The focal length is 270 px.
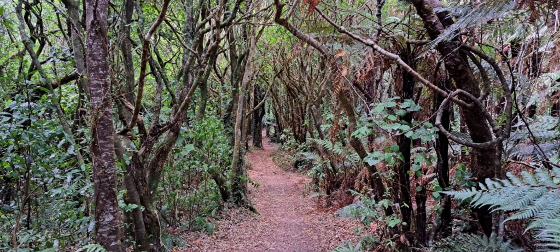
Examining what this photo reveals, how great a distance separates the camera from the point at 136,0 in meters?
4.32

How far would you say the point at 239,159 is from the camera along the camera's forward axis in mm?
7629

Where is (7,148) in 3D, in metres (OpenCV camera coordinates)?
(-3.01, 0.25, 3.02)

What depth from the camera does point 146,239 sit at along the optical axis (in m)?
3.91

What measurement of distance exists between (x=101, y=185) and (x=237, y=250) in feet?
10.4

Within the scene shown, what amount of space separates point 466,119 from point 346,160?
4623mm

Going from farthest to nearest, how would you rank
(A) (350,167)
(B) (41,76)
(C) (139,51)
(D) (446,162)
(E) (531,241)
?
(A) (350,167) > (C) (139,51) > (B) (41,76) > (D) (446,162) > (E) (531,241)

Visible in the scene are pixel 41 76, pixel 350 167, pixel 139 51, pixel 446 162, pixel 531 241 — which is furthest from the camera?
pixel 350 167

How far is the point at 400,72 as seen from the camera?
3146 millimetres

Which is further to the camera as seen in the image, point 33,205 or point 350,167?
point 350,167

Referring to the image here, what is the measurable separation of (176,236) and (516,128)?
19.2 ft

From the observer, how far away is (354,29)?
3336mm

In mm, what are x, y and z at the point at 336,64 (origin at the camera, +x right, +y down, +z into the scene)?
(641, -701, 3127)

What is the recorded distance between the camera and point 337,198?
6.88 meters

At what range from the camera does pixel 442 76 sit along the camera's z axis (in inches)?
117

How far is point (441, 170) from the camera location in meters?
2.94

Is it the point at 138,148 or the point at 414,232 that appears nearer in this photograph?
the point at 414,232

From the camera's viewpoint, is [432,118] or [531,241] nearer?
[531,241]

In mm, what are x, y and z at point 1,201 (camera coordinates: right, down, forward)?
(-3568, 968, 3506)

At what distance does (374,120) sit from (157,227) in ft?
12.3

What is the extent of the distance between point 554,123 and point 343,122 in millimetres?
2968

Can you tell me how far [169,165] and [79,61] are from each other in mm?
2769

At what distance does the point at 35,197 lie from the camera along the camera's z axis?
3.64 meters
